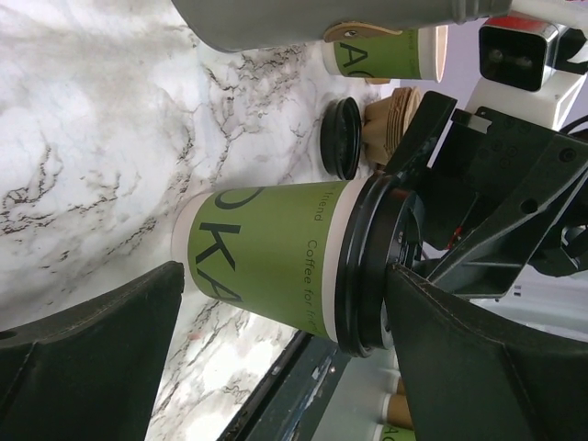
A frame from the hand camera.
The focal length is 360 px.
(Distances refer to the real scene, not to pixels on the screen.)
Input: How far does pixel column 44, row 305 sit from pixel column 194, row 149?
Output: 11.0 centimeters.
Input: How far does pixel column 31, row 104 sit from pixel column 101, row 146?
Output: 3.0 centimeters.
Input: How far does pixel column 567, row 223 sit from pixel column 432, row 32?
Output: 19.3 centimeters.
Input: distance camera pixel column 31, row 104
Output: 13.1 centimeters.
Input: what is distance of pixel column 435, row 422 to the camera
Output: 9.4 centimeters.
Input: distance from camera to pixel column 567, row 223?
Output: 29.1 centimeters.
